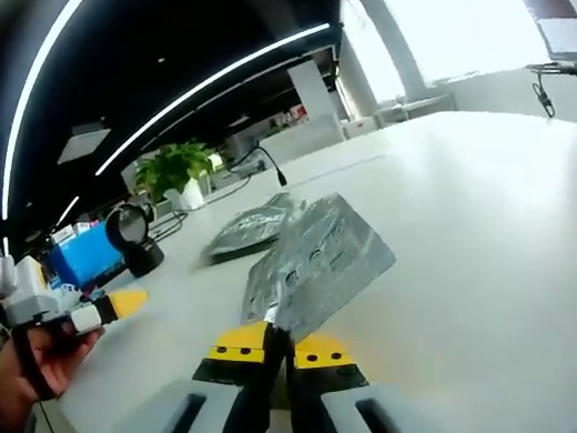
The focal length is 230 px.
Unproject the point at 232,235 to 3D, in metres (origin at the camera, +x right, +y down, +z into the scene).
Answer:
(-0.078, 0.027, 0.323)

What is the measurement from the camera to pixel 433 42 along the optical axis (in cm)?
110.5

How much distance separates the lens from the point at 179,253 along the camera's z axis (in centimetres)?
40.9

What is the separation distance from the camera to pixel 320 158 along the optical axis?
788 millimetres

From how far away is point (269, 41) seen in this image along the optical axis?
3133 millimetres

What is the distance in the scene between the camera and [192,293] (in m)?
0.239

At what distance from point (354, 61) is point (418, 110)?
3.049 meters

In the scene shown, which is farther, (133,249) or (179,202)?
(179,202)

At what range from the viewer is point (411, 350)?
91mm

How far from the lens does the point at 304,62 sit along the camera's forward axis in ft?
15.106

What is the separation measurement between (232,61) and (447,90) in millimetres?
3424

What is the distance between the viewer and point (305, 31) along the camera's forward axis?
9.939 ft

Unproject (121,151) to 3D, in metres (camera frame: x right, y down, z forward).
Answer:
(-3.706, -1.427, 4.111)

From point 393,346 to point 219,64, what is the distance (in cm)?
432.4

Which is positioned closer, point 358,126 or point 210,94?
point 358,126

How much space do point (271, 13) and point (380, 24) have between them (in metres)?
1.599

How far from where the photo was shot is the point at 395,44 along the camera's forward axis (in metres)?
1.682

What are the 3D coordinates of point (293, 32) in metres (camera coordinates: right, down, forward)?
(0.086, -3.096, 3.079)

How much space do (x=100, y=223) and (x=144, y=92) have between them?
3533mm

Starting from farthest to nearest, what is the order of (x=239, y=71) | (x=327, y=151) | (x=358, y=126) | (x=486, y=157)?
(x=239, y=71) > (x=358, y=126) > (x=327, y=151) > (x=486, y=157)

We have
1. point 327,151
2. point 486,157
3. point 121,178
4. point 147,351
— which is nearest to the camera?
point 147,351

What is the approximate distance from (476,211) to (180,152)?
0.935 meters

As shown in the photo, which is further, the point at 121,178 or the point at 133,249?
the point at 121,178
